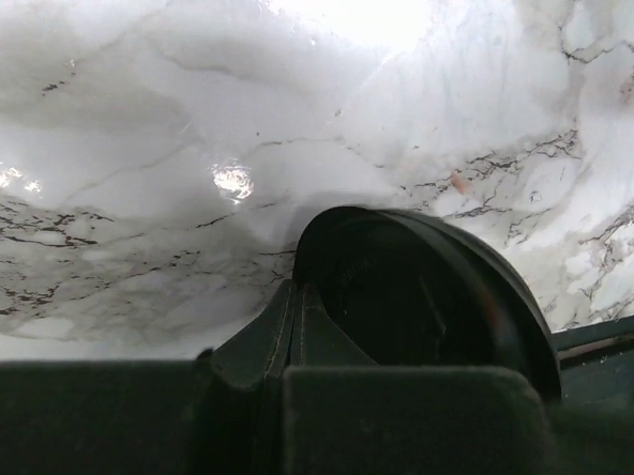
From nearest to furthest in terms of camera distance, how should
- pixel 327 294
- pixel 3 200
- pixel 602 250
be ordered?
pixel 3 200 → pixel 327 294 → pixel 602 250

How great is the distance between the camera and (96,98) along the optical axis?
10.5 centimetres

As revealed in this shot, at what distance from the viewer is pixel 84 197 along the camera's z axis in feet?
0.370

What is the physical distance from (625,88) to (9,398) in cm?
25.0

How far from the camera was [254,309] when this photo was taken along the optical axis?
0.151 meters

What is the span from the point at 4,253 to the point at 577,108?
0.223 m

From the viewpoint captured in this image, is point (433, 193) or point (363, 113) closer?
point (363, 113)

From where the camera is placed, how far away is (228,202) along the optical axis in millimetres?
132

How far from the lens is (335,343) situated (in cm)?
8.9

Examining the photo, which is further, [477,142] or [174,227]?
[477,142]

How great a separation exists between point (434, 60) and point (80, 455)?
0.150 metres

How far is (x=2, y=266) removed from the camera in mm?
110

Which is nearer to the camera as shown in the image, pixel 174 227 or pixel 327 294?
pixel 174 227

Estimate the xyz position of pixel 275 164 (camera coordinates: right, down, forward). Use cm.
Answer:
(-1.3, -2.3, 13.4)

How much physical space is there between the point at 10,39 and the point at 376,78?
10.0 centimetres

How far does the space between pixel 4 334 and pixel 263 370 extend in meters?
0.090

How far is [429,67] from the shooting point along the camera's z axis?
0.145m

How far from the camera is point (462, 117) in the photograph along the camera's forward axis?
0.524ft

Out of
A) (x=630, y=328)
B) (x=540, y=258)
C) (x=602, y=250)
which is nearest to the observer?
(x=540, y=258)

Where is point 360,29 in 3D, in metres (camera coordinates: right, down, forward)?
(0.013, -0.064, 0.129)

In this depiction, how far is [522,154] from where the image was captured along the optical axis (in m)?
0.182

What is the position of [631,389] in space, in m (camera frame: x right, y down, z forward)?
(0.263, 0.128, 0.348)

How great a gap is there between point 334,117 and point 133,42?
0.203 feet
